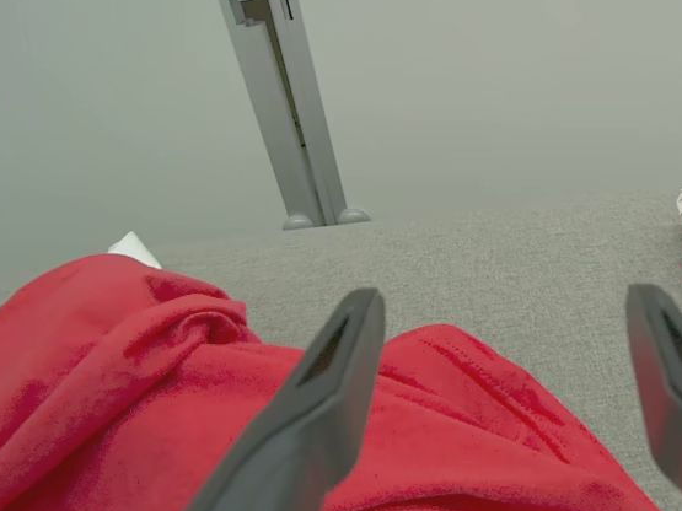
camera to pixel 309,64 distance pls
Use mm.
About 684 mm.
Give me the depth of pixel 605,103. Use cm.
About 64.4 cm.
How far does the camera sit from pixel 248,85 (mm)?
Roughly 707 mm.
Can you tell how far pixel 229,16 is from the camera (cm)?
It's roughly 67.1 cm from the lens.
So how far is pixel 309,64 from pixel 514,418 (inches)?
Roughly 21.4 in.
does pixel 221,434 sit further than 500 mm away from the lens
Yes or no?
no
